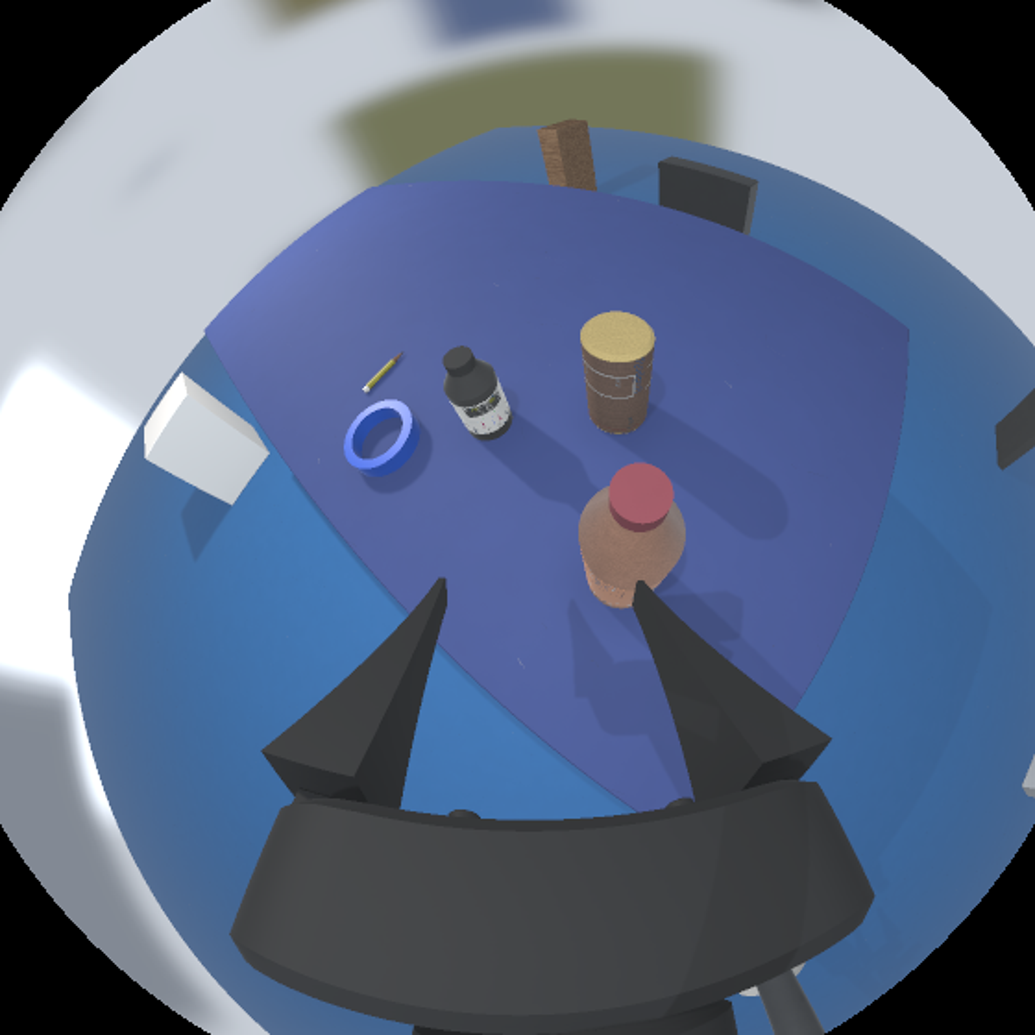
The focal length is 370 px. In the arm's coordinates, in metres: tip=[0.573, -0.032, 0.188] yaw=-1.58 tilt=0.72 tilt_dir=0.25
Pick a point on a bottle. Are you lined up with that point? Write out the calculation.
Bottle: pixel (623, 549)
Spot straight below the gripper: (576, 624)
Error right in the image ≈ 0.035 m
Error up in the image ≈ 0.028 m
Image right, in the arm's axes = (cos(yaw), sin(yaw)) = (cos(-1.58), sin(-1.58)) = (-0.009, -1.000)
Image up, in the arm's axes = (-sin(yaw), cos(yaw)) = (1.000, -0.009)
Move = error right * image right + error up * image up = 0.035 * (-0.009, -1.000) + 0.028 * (1.000, -0.009) = (0.028, -0.035) m
New position = tip + move = (0.573, -0.032) + (0.028, -0.035) = (0.601, -0.067) m
Length of the move = sqrt(0.028^2 + (-0.035)^2) = 0.045 m
Lined up (within 0.02 m)? 0.045 >= 0.02, so no
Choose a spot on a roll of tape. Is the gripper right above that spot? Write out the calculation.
Roll of tape: pixel (368, 424)
Spot straight below the gripper: (576, 624)
Error right in the image ≈ -0.263 m
Error up in the image ≈ 0.250 m
Image right, in the arm's axes = (cos(yaw), sin(yaw)) = (cos(-1.58), sin(-1.58)) = (-0.009, -1.000)
Image up, in the arm's axes = (-sin(yaw), cos(yaw)) = (1.000, -0.009)
Move = error right * image right + error up * image up = -0.263 * (-0.009, -1.000) + 0.250 * (1.000, -0.009) = (0.252, 0.261) m
New position = tip + move = (0.573, -0.032) + (0.252, 0.261) = (0.825, 0.229) m
Length of the move = sqrt(0.252^2 + 0.261^2) = 0.363 m
Lined up (within 0.02 m)? 0.363 >= 0.02, so no
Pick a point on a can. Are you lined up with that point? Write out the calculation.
Can: pixel (618, 370)
Spot straight below the gripper: (576, 624)
Error right in the image ≈ 0.050 m
Error up in the image ≈ 0.196 m
Image right, in the arm's axes = (cos(yaw), sin(yaw)) = (cos(-1.58), sin(-1.58)) = (-0.009, -1.000)
Image up, in the arm's axes = (-sin(yaw), cos(yaw)) = (1.000, -0.009)
Move = error right * image right + error up * image up = 0.050 * (-0.009, -1.000) + 0.196 * (1.000, -0.009) = (0.196, -0.052) m
New position = tip + move = (0.573, -0.032) + (0.196, -0.052) = (0.769, -0.084) m
Length of the move = sqrt(0.196^2 + (-0.052)^2) = 0.203 m
Lined up (within 0.02 m)? 0.203 >= 0.02, so no
